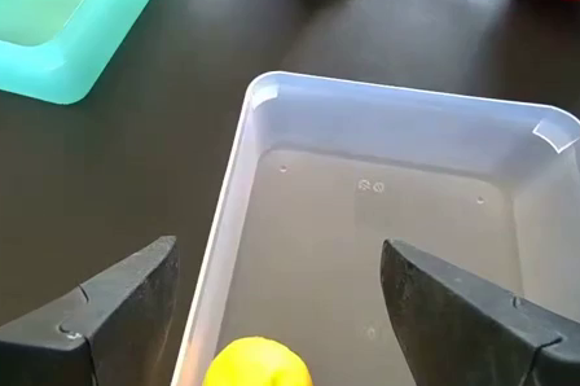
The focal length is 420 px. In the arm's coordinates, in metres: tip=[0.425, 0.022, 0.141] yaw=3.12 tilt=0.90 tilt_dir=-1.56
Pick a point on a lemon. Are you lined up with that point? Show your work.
Lemon: pixel (259, 376)
Going straight down, the gripper lands at: (262, 342)
Gap right in the image ≈ -0.002 m
Gap up in the image ≈ -0.016 m
Image right, in the arm's axes = (cos(yaw), sin(yaw)) = (cos(3.12), sin(3.12)) = (-1.000, 0.022)
Image up, in the arm's axes = (-sin(yaw), cos(yaw)) = (-0.022, -1.000)
Move = gap right · image right + gap up · image up = -0.002 · (-1.000, 0.022) + (-0.016) · (-0.022, -1.000) = (0.002, 0.016) m
Target = tip + move = (0.425, 0.022) + (0.002, 0.016) = (0.427, 0.038) m
Distance to move = √(0.002² + 0.016²) = 0.016 m
Lined up (within 0.02 m)? 0.016 < 0.02, so yes
